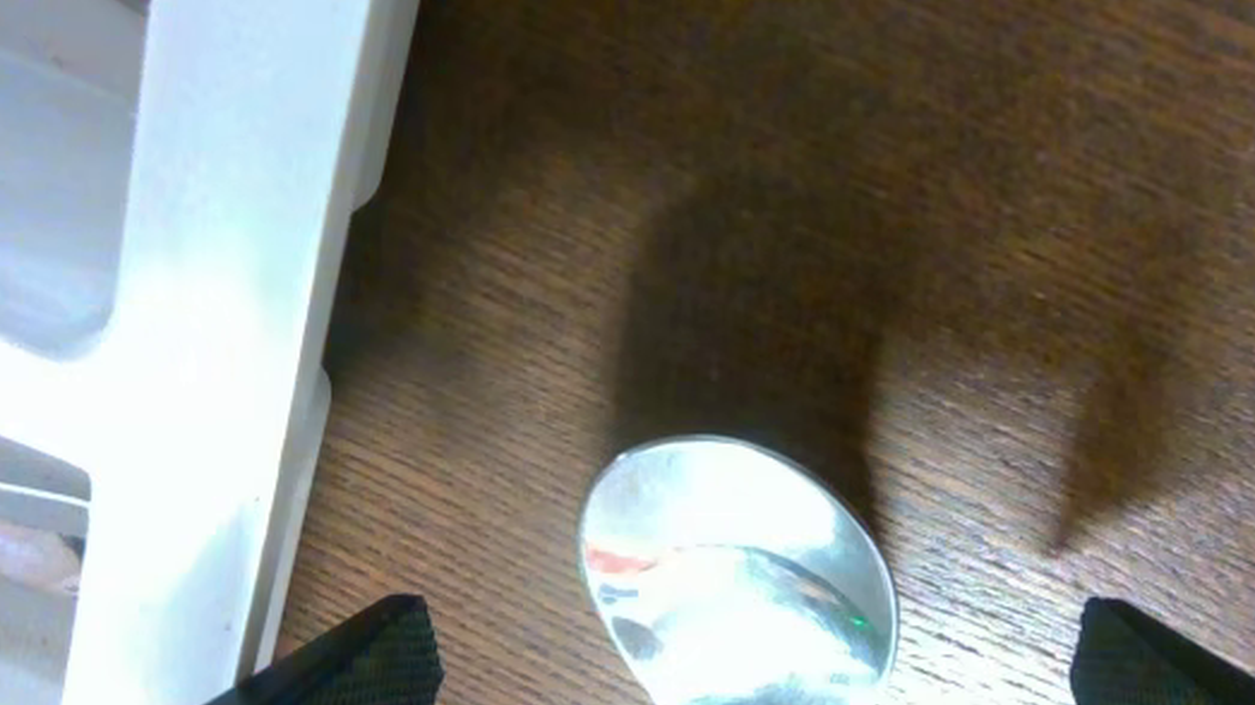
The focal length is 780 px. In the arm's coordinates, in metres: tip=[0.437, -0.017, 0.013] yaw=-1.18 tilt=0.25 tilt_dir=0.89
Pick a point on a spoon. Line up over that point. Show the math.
Spoon: at (742, 591)
Going straight down, the gripper lands at: (757, 580)
Offset right in the image ~ -0.002 m
Offset up in the image ~ -0.002 m
Image right, in the arm's axes = (cos(yaw), sin(yaw)) = (cos(-1.18), sin(-1.18)) = (0.381, -0.925)
Image up, in the arm's axes = (-sin(yaw), cos(yaw)) = (0.925, 0.381)
Move = offset right * image right + offset up * image up = -0.002 * (0.381, -0.925) + (-0.002) * (0.925, 0.381) = (-0.003, 0.001) m
Target = tip + move = (0.437, -0.017) + (-0.003, 0.001) = (0.434, -0.016) m
Length of the move = sqrt((-0.003)**2 + 0.001**2) = 0.003 m
Lined up already (within 0.02 m)? 0.003 < 0.02, so yes
